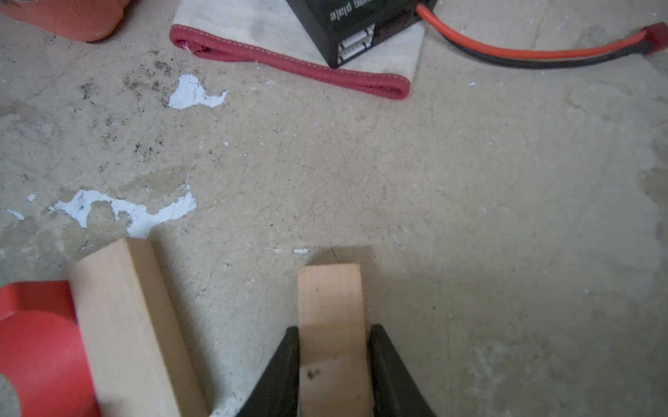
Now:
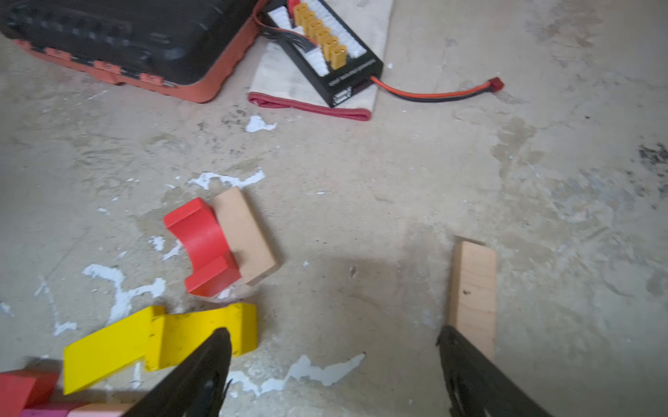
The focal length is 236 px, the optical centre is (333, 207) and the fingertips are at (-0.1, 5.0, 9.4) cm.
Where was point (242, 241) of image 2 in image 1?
[122, 376]
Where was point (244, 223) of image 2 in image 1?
[131, 330]
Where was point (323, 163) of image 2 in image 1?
[311, 186]
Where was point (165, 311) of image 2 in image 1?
out of view
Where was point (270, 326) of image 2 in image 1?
out of view
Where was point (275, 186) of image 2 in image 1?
[213, 229]
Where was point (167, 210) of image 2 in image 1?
[4, 266]
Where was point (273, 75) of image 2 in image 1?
out of view
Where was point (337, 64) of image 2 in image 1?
out of view
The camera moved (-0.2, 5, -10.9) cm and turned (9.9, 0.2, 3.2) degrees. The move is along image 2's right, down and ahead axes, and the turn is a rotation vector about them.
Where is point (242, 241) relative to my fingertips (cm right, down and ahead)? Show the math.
Same point in image 1: (122, 376)
Lens distortion: small
With the camera's turn undone = (122, 376) rotated by (-9.9, -0.2, -3.2) degrees = (98, 463)
Disparity in y = 463 - 241 = 222 px
Pixels from centre = 463 - 207 = 256 px
Depth = (focal length * move down - pixels from centre * move ahead) / disparity = (236 * 5 - 256 * (-10.9)) / 222 = (1180 - (-2790.4)) / 222 = 3970.4 / 222 = 17.9 cm
Right of the camera: about -6.9 cm
Down from the camera: about 2.4 cm
From the fingertips = (right, down, depth) - fingertips = (-6.9, 2.4, 17.9) - (-0.1, 5.0, 9.4) = (-6.8, -2.6, 8.5) cm
Between the fingers? no
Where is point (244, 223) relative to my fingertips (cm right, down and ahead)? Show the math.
Same point in image 1: (131, 330)
Lens distortion: small
With the camera's turn undone = (131, 330) rotated by (-9.9, -0.2, -3.2) degrees = (114, 401)
Disparity in y = 401 - 223 = 178 px
Pixels from centre = 401 - 207 = 194 px
Depth = (focal length * move down - pixels from centre * move ahead) / disparity = (236 * 5 - 194 * (-10.9)) / 178 = (1180 - (-2114.6)) / 178 = 3294.6 / 178 = 18.5 cm
Right of the camera = (x - centre x) * depth / focal length = (244 - 333) * 18.5 / 236 = -7.0 cm
Down from the camera = (y - centre y) * depth / focal length = (223 - 207) * 18.5 / 236 = 1.3 cm
From the fingertips = (right, down, depth) - fingertips = (-7.0, 1.3, 18.5) - (-0.1, 5.0, 9.4) = (-6.9, -3.7, 9.1) cm
Between the fingers? no
